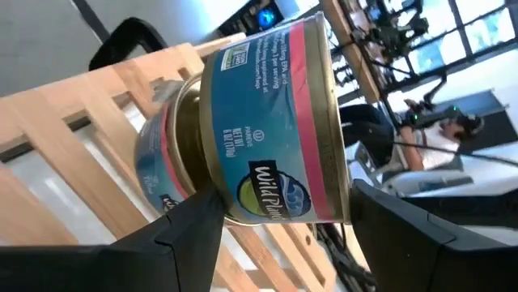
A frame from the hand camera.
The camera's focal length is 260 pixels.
I'd like to know the width of the tin at [272, 140].
Answer: That'd be about 4.8 centimeters.
